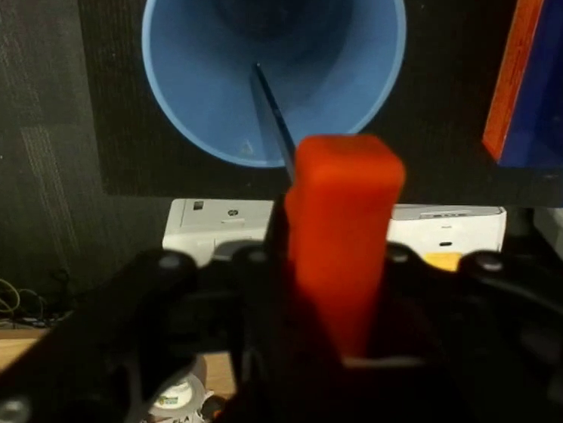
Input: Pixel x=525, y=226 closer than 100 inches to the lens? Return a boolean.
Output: True
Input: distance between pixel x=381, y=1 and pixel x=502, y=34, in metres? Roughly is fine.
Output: 0.15
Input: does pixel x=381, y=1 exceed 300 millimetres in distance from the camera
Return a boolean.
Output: False
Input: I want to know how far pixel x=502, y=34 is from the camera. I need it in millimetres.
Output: 320
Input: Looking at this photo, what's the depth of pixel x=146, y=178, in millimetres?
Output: 363
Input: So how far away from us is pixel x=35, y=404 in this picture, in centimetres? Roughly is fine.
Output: 8
